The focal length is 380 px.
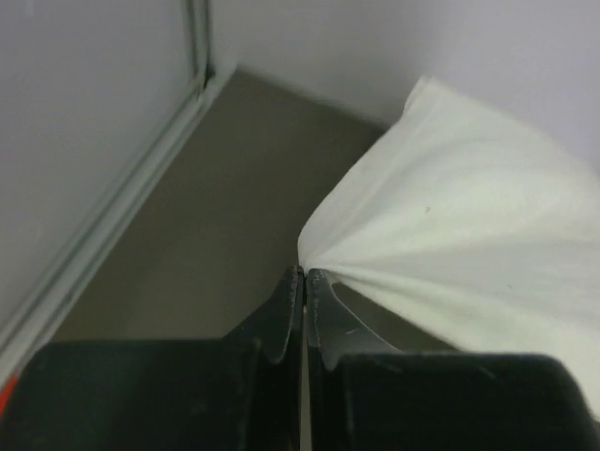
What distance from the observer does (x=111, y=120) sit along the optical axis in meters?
0.430

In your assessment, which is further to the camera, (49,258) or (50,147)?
(49,258)

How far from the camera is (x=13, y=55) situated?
11.38 inches

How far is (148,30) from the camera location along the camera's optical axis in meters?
0.428

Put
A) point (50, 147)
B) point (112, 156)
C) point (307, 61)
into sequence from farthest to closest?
point (307, 61)
point (112, 156)
point (50, 147)

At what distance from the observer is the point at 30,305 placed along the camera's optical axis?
14.94 inches

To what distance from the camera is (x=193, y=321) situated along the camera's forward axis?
0.382m

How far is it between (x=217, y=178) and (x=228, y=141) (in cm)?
5.7

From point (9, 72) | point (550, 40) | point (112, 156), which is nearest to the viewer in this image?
point (9, 72)

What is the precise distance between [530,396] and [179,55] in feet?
1.868

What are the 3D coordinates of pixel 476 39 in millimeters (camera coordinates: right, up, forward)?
(199, 210, 424)

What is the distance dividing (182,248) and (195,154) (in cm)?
12.5

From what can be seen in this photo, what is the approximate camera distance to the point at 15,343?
1.171 ft

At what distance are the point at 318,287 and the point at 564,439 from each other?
0.300 feet

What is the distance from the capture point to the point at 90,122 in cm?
39.8

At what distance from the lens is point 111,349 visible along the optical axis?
0.034m

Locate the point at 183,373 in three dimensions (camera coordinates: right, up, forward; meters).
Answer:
(-0.010, -0.013, 0.033)

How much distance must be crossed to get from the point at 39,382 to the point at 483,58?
514 mm

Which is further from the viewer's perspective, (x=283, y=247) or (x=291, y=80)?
(x=291, y=80)

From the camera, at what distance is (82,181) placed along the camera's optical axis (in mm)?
421

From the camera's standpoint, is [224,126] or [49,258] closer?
[49,258]

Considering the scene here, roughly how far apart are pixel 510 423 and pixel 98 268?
42.5cm

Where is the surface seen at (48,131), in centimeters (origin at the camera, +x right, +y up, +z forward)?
(-23.4, 8.7, 35.0)
